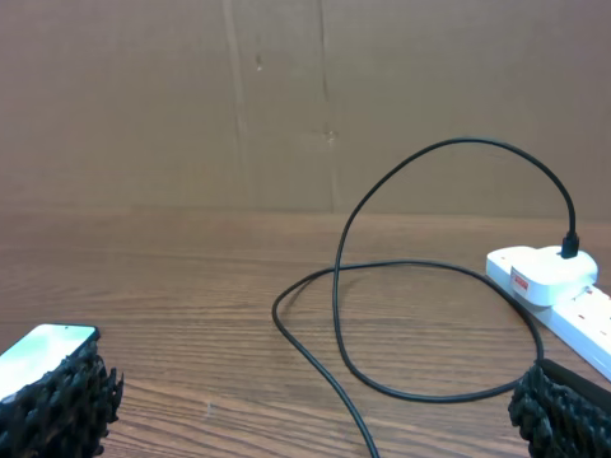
axial distance tip to the phone: 9.5 inches
the phone left or right of hand: left
